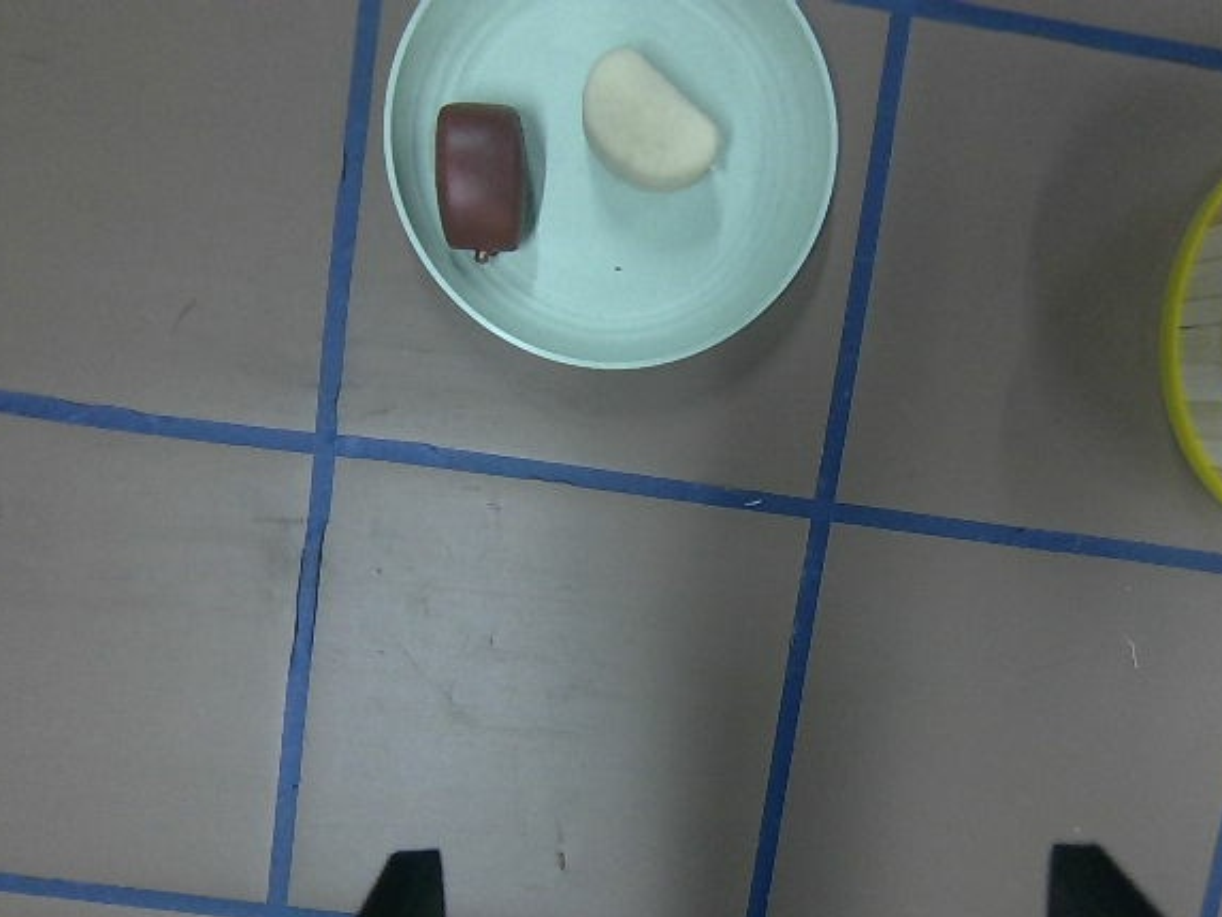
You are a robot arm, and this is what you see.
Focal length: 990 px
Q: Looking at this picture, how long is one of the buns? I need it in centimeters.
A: 6.5
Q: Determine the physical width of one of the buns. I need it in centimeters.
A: 4.4
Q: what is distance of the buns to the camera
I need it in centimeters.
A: 43.7
